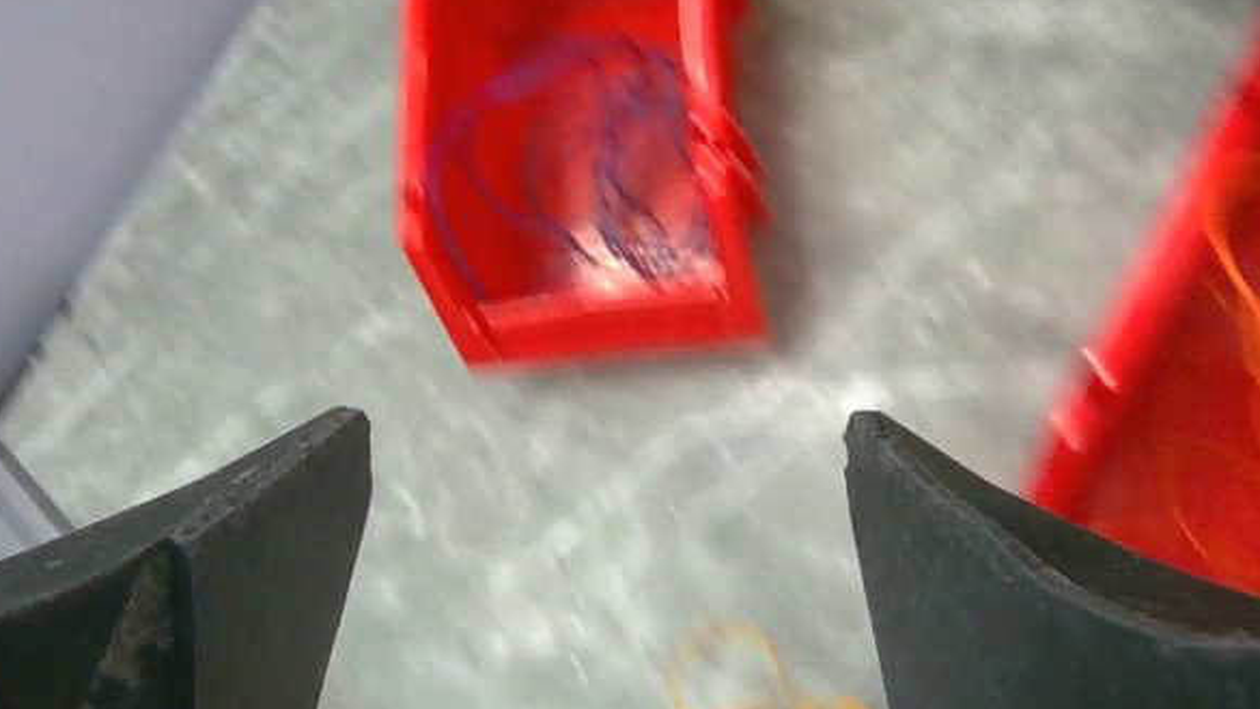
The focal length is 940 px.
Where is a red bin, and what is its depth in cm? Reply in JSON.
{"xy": [580, 171], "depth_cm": 40.4}
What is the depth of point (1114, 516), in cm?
29.9
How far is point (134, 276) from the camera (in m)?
0.50
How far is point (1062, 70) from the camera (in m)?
0.35
